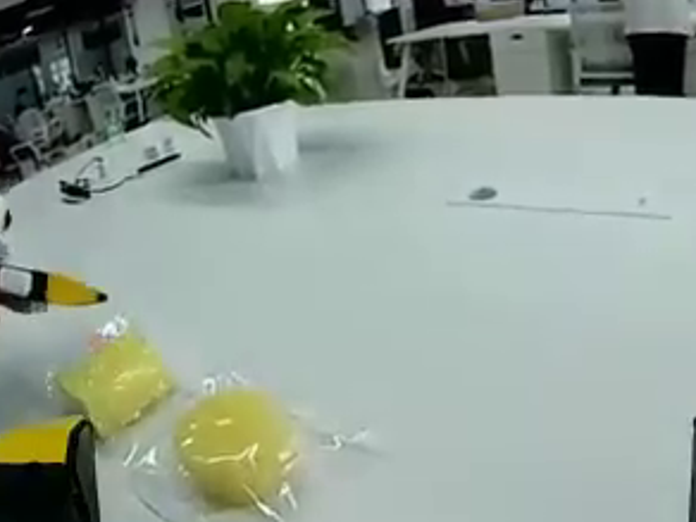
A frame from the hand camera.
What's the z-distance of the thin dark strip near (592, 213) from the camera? 537 mm, roughly.
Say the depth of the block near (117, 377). Approximately 386 mm.
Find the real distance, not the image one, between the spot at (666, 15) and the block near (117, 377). Roughly 2711 mm.
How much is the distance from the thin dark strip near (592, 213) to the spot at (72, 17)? Estimated: 6841 mm.
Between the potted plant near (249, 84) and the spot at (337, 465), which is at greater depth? The potted plant near (249, 84), by depth.
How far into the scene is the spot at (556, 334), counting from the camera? It's 379 mm away.
